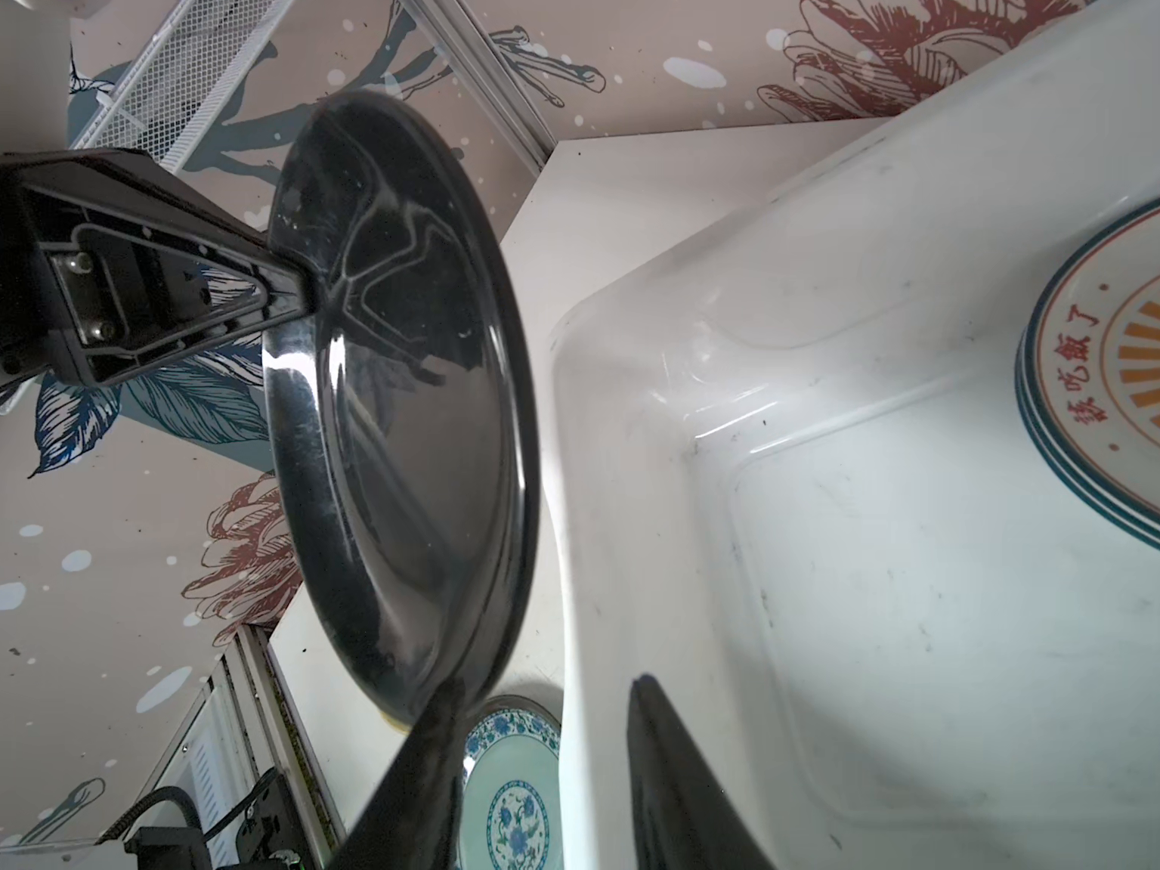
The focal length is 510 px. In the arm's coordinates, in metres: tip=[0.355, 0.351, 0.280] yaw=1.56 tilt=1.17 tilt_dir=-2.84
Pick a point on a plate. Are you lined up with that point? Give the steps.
Plate: pixel (510, 834)
Going straight down, the gripper lands at: (828, 750)
Error right in the image: about -0.217 m
Error up in the image: about -0.040 m
Image right, in the arm's axes = (cos(yaw), sin(yaw)) = (cos(1.56), sin(1.56)) = (0.011, 1.000)
Image up, in the arm's axes = (-sin(yaw), cos(yaw)) = (-1.000, 0.011)
Move = error right * image right + error up * image up = -0.217 * (0.011, 1.000) + (-0.040) * (-1.000, 0.011) = (0.038, -0.217) m
Target = tip + move = (0.355, 0.351) + (0.038, -0.217) = (0.393, 0.134) m
Length of the move = sqrt(0.038^2 + (-0.217)^2) = 0.220 m
Lined up (within 0.02 m)? 0.220 >= 0.02, so no
